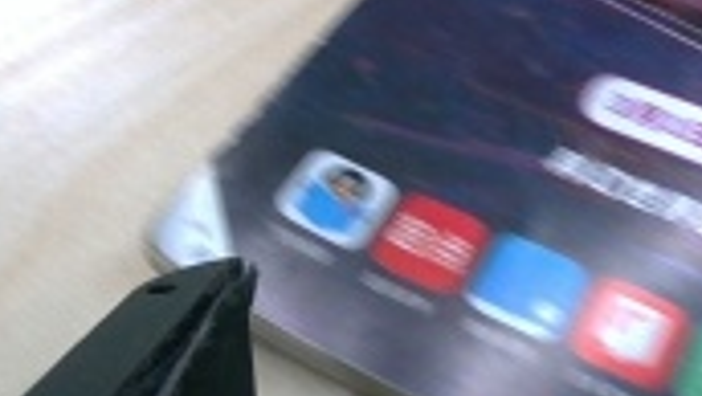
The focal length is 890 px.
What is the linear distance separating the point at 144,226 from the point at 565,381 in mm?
70

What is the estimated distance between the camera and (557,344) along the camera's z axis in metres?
0.117

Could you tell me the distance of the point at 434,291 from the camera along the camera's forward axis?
0.124 meters

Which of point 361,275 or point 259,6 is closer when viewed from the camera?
point 361,275

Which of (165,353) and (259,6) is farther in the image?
(259,6)

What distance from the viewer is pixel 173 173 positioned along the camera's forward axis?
5.88 inches

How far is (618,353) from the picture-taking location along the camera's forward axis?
0.115 m

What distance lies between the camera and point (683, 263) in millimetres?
120

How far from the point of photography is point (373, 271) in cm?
12.8

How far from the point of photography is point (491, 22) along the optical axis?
0.149 meters

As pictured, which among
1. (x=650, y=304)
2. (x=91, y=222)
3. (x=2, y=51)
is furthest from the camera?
(x=2, y=51)

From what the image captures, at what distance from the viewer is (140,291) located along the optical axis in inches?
3.57

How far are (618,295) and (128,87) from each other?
0.297ft

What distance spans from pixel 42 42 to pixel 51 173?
29 millimetres

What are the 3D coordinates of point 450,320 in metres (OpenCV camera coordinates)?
(0.014, 0.017, 0.122)

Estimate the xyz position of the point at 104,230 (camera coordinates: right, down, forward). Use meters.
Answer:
(-0.038, 0.005, 0.145)

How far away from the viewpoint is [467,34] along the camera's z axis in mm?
149

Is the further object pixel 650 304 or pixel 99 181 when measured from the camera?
pixel 99 181

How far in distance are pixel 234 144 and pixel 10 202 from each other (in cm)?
3.7

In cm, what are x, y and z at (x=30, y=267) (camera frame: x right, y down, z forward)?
(-4.8, 1.1, 14.4)

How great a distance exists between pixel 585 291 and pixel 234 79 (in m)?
0.072

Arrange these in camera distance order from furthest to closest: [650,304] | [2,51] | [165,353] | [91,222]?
[2,51] → [91,222] → [650,304] → [165,353]
